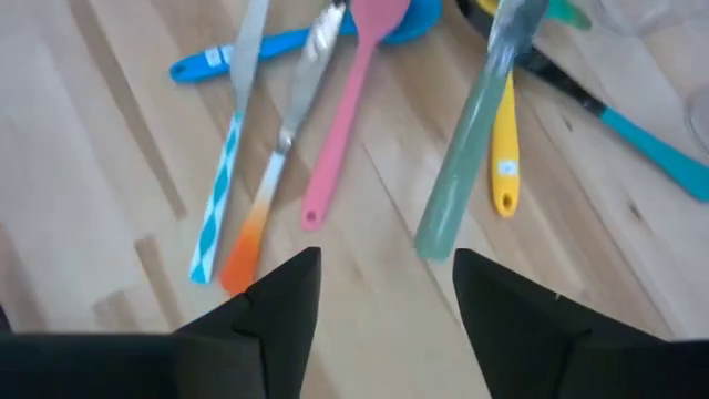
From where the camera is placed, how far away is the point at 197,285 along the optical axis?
0.815 ft

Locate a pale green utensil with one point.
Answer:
[465, 144]

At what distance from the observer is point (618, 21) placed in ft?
0.88

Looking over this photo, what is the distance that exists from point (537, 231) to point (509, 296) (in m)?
0.20

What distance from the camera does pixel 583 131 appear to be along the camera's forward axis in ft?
0.85

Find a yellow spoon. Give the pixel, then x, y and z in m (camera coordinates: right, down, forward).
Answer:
[504,132], at (0.103, -0.047, 0.248)

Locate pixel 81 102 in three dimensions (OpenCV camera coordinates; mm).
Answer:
(-202, -73, 265)

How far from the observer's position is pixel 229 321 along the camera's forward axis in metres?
0.06

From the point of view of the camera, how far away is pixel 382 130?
0.854ft

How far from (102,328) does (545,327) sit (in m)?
0.28

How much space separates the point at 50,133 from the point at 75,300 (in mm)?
123

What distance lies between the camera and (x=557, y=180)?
10.02 inches

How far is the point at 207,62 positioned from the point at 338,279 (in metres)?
0.18

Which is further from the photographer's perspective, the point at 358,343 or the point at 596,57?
the point at 596,57

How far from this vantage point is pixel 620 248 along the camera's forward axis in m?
0.25

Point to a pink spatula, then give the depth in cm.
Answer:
(355, 100), 25.2 cm

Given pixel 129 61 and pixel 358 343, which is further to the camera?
pixel 129 61

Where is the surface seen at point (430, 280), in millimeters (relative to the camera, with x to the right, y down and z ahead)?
(52, 55, 247)

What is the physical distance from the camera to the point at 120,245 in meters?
0.25
